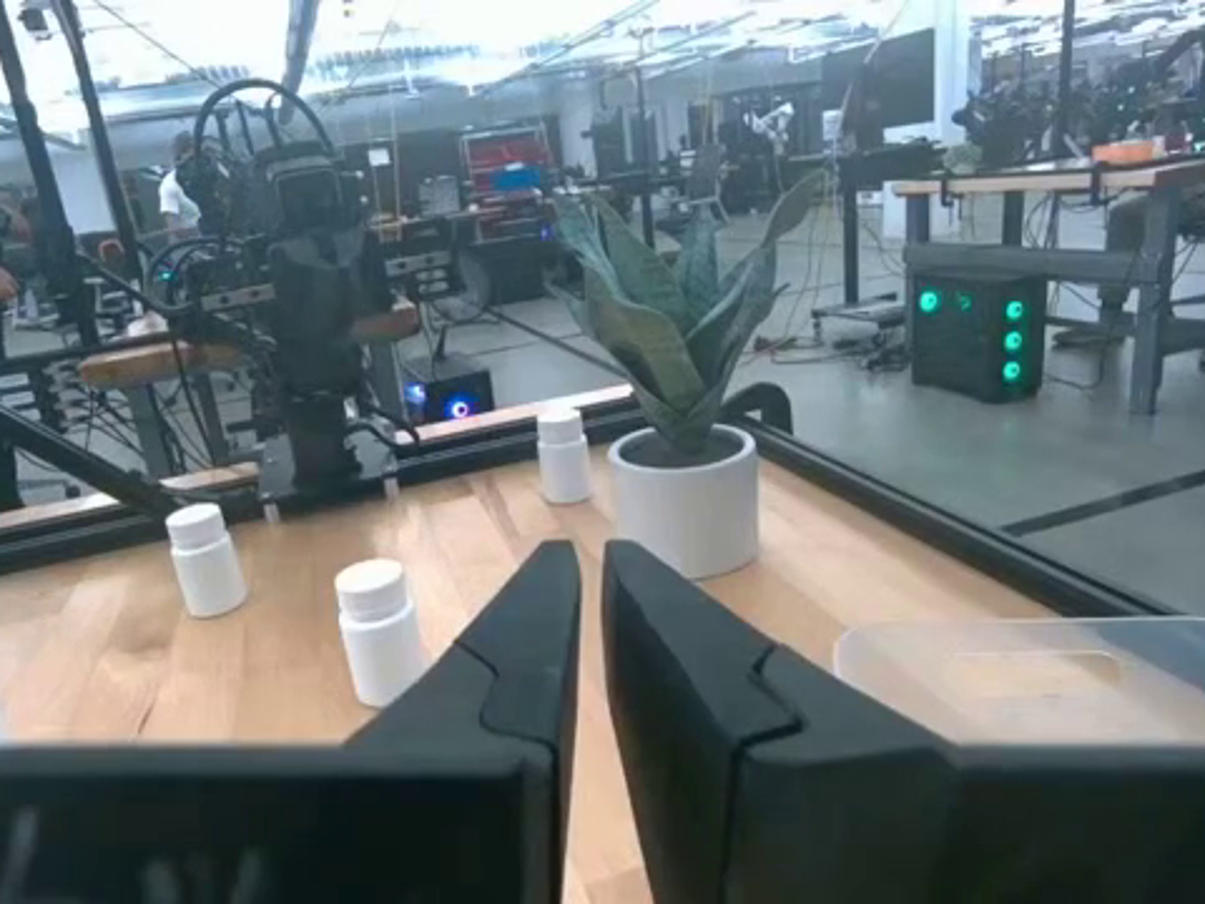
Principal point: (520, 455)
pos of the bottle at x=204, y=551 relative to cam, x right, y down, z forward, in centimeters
(-20.8, 6.7, 53.9)

